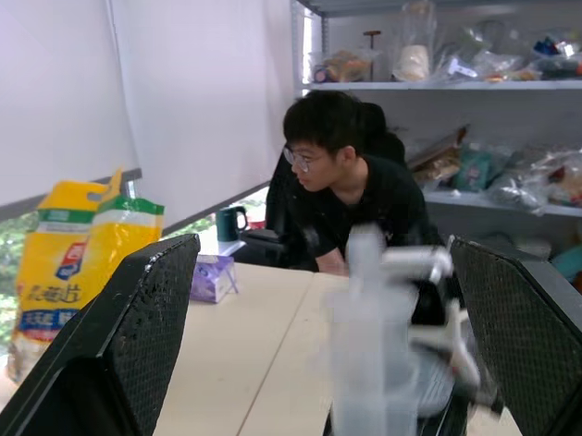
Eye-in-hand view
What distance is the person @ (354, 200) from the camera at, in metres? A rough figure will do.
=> around 1.00 m
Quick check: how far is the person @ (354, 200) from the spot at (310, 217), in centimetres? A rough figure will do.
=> around 14 cm
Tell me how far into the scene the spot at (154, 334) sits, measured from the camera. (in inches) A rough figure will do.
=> around 3 in
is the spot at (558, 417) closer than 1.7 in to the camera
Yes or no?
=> no
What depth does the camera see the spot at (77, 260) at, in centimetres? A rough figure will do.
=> around 49 cm
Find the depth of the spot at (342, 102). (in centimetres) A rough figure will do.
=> around 87 cm
